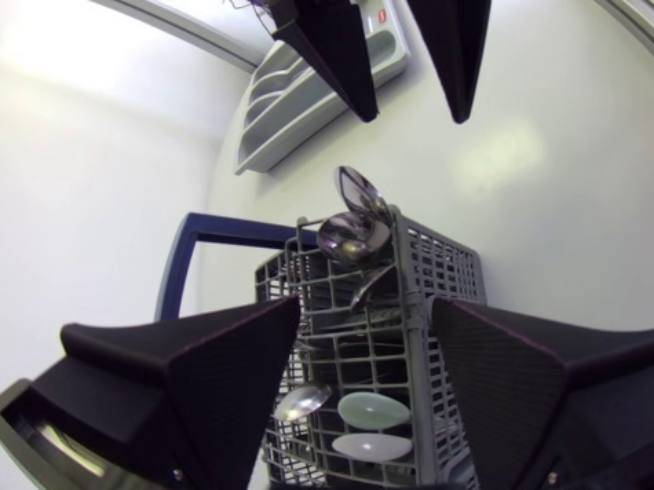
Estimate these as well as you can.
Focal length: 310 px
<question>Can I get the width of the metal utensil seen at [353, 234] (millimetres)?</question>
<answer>32 mm</answer>
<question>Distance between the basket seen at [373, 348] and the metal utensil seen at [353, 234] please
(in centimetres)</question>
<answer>6.0 cm</answer>
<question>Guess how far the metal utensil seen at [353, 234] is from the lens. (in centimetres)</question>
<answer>15.1 cm</answer>
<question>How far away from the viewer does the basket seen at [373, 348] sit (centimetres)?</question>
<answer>15.2 cm</answer>
